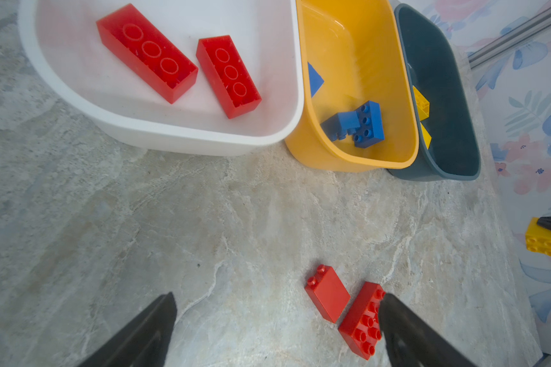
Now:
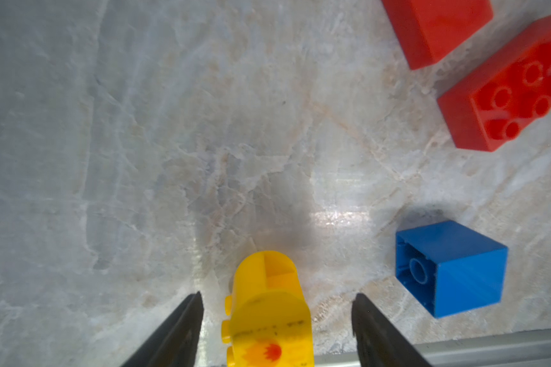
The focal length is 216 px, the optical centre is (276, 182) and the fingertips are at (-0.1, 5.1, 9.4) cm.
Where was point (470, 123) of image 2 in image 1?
[355, 345]
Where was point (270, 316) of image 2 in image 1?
out of view
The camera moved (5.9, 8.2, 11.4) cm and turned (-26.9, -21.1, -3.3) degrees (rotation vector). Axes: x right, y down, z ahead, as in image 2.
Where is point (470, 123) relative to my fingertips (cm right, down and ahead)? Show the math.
Same point in image 1: (355, 345)
Lens distortion: small, but non-square pixels can throw off triangulation
Estimated depth ≈ 10.7 cm
Right of the camera ≈ 9.7 cm
Down from the camera ≈ -2.7 cm
From the fingertips = (right, down, depth) − fingertips = (9.7, -2.7, 10.7) − (-0.1, 5.1, 9.4) = (9.8, -7.8, 1.3) cm
Is that point where the fingertips would close? no
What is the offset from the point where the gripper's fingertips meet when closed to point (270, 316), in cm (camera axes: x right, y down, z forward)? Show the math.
Same point in image 1: out of view, so can't triangulate
Estimated depth ≈ 9.8 cm
Right of the camera ≈ -0.3 cm
Down from the camera ≈ 5.7 cm
From the fingertips = (right, down, depth) − fingertips = (-0.3, 5.7, 9.8) − (-0.1, 5.1, 9.4) = (-0.2, 0.6, 0.4) cm
Is that point where the fingertips would close? yes
